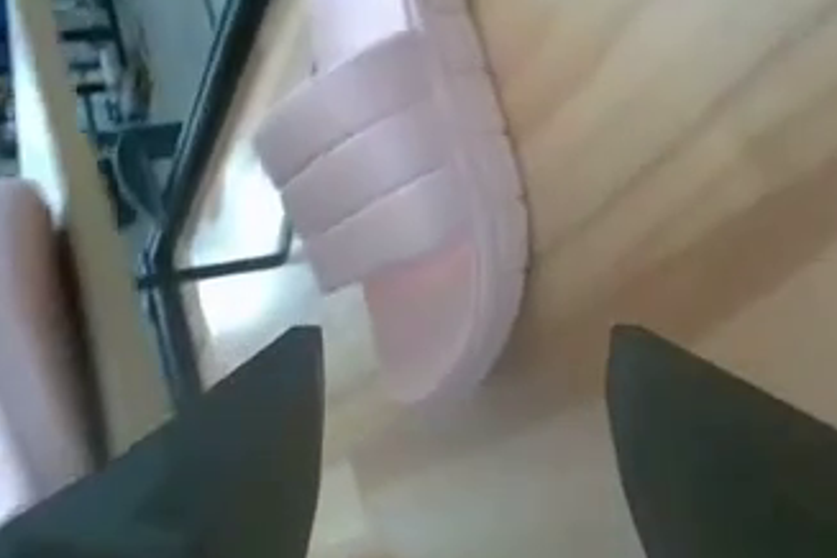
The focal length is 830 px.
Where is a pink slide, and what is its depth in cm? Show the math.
Location: (385, 149)
Edges: (270, 117), (481, 56)
Size in the image = √((481 - 270)² + (117 - 56)²) = 220 px
Physical size ≈ 7.9 cm
Distance from the camera = focal length × physical size / size in the image = 830 × 7.9 / 220 = 29.8 cm
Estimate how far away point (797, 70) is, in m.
0.191
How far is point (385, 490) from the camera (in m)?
0.428
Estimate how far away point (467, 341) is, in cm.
28.8
